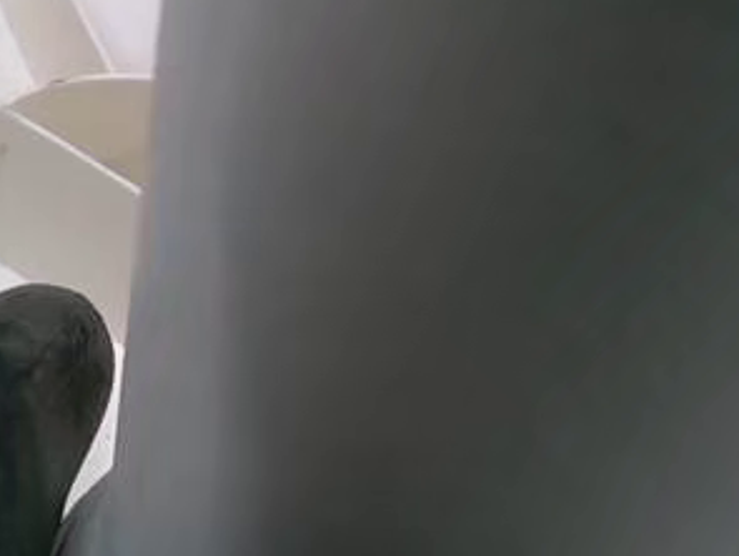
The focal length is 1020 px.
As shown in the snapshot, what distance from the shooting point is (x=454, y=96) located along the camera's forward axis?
5.0 centimetres

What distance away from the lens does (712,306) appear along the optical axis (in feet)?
0.183

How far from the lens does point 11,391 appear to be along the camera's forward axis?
6.7cm

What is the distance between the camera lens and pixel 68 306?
0.083 m

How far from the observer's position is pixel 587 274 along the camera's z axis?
54mm

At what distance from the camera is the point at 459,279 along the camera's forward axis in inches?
2.16

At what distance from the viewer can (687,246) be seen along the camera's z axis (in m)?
0.054

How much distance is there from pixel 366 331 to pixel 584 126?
0.053ft

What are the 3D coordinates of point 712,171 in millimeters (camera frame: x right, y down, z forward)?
(16, -5, 51)

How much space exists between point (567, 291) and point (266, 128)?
0.058 feet

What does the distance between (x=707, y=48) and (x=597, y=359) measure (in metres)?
0.018

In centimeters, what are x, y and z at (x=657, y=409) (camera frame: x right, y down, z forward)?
(1.5, 0.7, 5.9)

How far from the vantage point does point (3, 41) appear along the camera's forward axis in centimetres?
20.5

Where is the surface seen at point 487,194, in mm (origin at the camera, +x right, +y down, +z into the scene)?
(6, -4, 52)

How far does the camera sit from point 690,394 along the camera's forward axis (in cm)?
5.9
